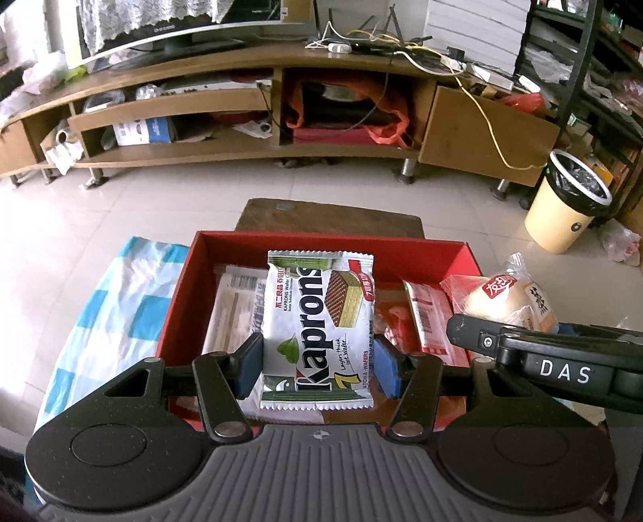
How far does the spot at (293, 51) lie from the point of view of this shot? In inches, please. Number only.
25.3
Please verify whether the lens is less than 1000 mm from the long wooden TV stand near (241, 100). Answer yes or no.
Yes
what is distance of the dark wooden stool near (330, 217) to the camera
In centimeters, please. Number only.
44.1
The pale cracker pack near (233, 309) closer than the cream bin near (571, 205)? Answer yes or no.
Yes
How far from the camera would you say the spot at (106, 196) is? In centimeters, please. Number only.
83.2
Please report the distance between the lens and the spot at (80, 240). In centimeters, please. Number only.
70.6
